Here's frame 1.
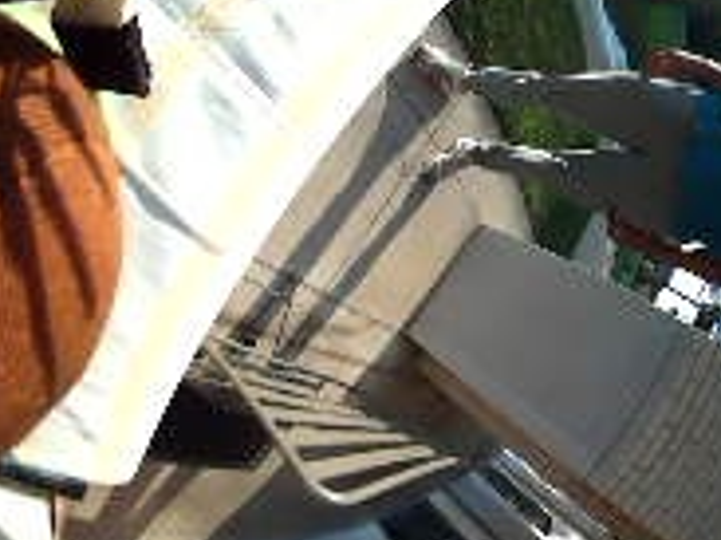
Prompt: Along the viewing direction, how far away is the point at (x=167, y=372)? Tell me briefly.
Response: The scene depth at the point at (x=167, y=372) is 6.0 in.

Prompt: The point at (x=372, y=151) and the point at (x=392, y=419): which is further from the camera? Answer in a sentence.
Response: Of the point at (x=372, y=151) and the point at (x=392, y=419), the camera is farther from the point at (x=392, y=419).

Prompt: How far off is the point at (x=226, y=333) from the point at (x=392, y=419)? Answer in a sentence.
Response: The distance separating the point at (x=392, y=419) and the point at (x=226, y=333) is roughly 63.5 in.

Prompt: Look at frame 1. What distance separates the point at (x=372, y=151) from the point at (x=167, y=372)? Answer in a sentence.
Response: The vector from the point at (x=372, y=151) to the point at (x=167, y=372) has a length of 39.6 in.

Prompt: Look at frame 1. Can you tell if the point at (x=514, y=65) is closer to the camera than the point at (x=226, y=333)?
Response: no

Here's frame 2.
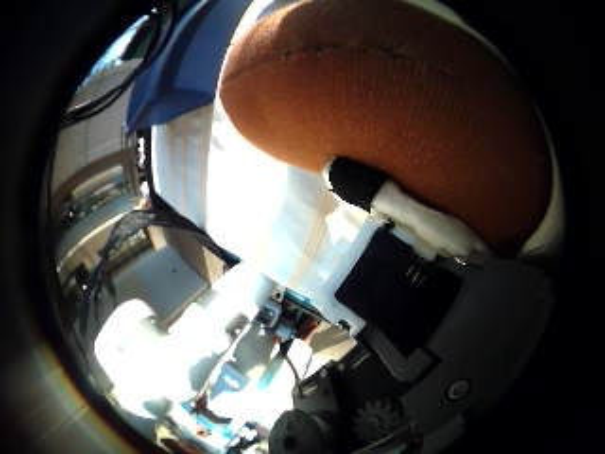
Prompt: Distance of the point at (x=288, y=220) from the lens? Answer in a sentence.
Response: The estimated depth of the point at (x=288, y=220) from the camera is 6.3 in.

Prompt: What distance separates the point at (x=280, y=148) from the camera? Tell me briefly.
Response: The scene depth at the point at (x=280, y=148) is 4.7 in.

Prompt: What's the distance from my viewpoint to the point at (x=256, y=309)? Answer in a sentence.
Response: The picture puts the point at (x=256, y=309) at a depth of 8.9 in.

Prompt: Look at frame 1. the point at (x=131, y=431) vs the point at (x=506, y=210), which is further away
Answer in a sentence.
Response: Between the point at (x=131, y=431) and the point at (x=506, y=210), the object deeper in the scene is the point at (x=506, y=210).

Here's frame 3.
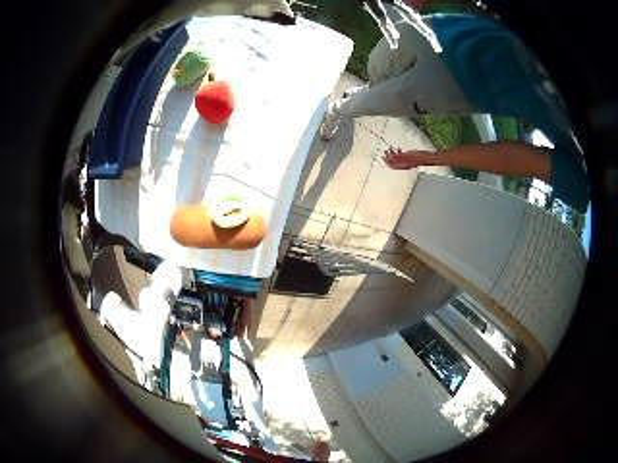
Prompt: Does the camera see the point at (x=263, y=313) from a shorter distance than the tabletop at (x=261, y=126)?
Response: no

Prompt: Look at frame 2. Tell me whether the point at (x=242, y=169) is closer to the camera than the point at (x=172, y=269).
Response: yes

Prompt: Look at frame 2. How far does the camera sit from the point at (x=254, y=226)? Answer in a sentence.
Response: The distance from the camera to the point at (x=254, y=226) is 7.3 in.

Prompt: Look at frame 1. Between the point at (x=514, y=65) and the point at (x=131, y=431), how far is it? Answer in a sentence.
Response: The point at (x=131, y=431) and the point at (x=514, y=65) are 73.1 in apart.

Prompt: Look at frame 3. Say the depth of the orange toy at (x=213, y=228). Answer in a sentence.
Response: The z-distance from the camera to the orange toy at (x=213, y=228) is 8.0 in.

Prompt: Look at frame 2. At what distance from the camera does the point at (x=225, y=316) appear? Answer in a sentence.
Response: Relative to the camera, the point at (x=225, y=316) sits at a depth of 7.0 in.

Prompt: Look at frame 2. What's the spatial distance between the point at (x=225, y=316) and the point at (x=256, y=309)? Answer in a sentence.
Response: Measured point to point, the point at (x=225, y=316) and the point at (x=256, y=309) are 2.4 in apart.

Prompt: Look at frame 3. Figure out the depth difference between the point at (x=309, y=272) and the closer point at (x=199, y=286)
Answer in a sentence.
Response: Taking the point at (x=199, y=286) as the reference, the point at (x=309, y=272) is farther away by 15.8 in.

